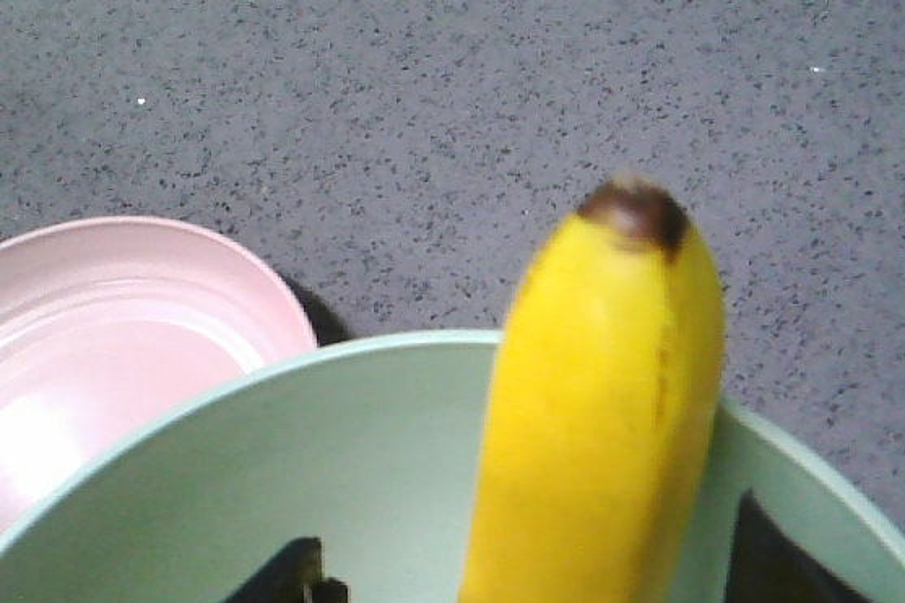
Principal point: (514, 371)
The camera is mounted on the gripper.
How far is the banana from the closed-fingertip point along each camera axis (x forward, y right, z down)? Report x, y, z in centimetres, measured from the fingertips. (-0.4, 1.0, -3.3)
